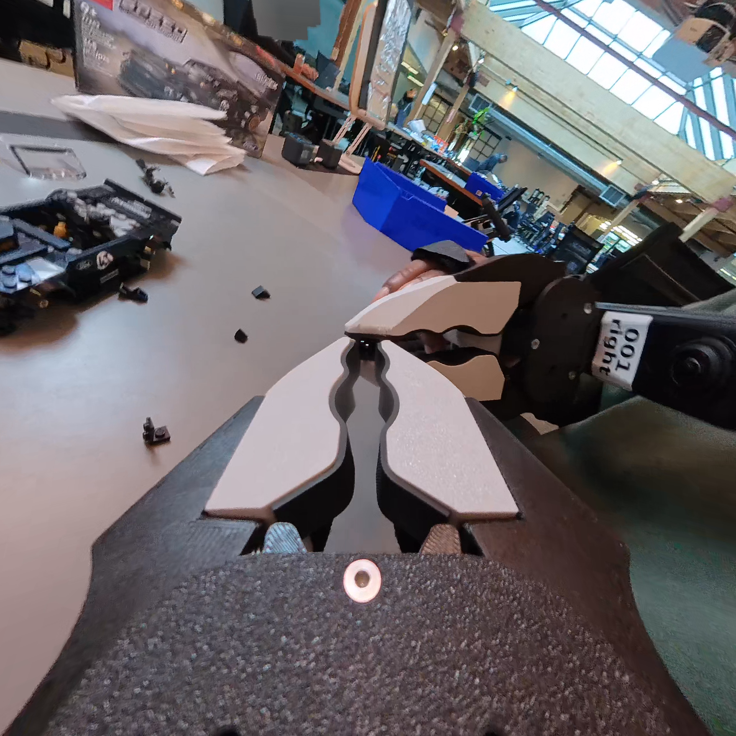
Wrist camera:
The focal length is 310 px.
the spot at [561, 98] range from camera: 499.3 cm
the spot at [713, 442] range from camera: 17.1 cm
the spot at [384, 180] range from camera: 64.2 cm
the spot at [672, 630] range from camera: 12.7 cm
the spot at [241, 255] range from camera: 33.8 cm
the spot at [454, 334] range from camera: 18.0 cm
